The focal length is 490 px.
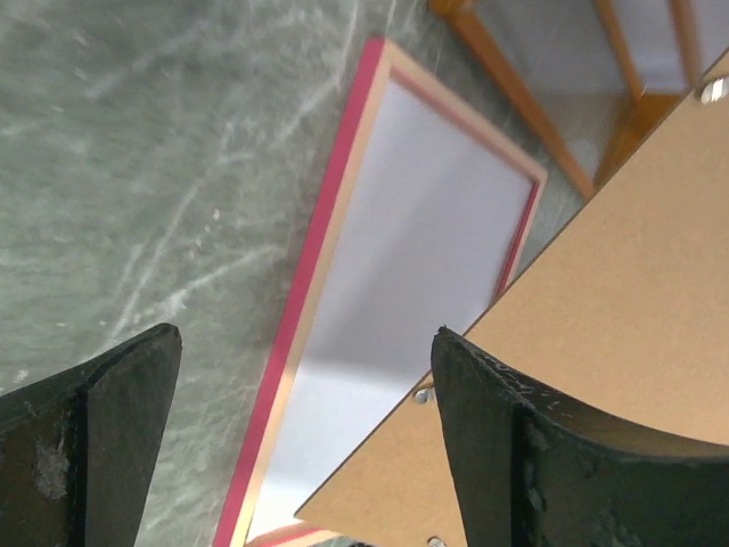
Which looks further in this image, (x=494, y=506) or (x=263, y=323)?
(x=263, y=323)

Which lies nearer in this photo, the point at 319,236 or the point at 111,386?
the point at 111,386

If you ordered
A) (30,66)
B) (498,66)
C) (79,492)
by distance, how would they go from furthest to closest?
1. (498,66)
2. (30,66)
3. (79,492)

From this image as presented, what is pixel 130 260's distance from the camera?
0.280 m

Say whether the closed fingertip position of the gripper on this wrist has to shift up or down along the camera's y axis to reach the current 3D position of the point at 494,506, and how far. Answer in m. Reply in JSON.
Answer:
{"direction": "down", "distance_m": 0.027}

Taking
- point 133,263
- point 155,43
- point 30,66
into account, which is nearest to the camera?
point 30,66

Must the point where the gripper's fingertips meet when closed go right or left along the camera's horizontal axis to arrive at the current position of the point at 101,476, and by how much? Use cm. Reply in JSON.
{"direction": "left", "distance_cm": 3.3}

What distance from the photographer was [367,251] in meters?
0.435

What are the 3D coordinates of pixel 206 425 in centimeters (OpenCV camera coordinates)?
(-11.8, 11.3, 35.6)

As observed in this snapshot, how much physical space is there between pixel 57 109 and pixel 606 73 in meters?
0.700

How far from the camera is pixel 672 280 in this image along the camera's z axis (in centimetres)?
24.3

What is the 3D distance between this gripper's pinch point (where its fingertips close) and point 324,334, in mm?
277

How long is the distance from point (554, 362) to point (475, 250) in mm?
338

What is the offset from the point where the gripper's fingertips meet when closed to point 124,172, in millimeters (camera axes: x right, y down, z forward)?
(-115, -75, 115)

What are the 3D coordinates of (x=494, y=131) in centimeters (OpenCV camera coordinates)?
(13.1, -14.4, 51.0)

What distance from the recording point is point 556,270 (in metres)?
0.231

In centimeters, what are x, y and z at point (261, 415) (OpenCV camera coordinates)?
(-8.2, 11.2, 38.3)

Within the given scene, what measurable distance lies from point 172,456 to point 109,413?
27.8 cm

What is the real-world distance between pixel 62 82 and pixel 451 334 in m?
0.226

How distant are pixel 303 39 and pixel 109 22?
128 millimetres

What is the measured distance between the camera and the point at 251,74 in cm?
30.6

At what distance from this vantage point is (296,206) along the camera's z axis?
0.363 metres

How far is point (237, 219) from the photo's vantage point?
328mm

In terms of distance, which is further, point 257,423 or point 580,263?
point 257,423

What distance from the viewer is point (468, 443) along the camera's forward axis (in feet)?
0.370

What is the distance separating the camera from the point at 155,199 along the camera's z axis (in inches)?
11.07

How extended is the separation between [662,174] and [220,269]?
25.3cm
